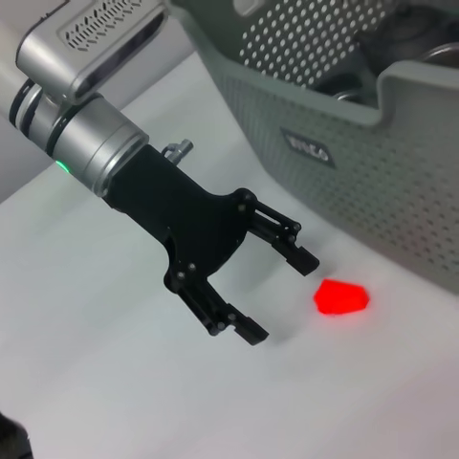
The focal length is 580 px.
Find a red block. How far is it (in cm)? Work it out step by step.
Pixel: (340, 297)
Edges: (313, 297), (369, 297)
Apparent size = 369 − 313 = 56 px
Physical size ≈ 3.8 cm
Distance = focal length × physical size / apparent size = 580 × 3.8 / 56 = 39.4 cm
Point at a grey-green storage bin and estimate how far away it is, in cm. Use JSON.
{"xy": [382, 143], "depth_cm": 31.3}
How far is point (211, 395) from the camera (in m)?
0.427
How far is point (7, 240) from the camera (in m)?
0.768
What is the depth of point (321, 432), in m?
0.364
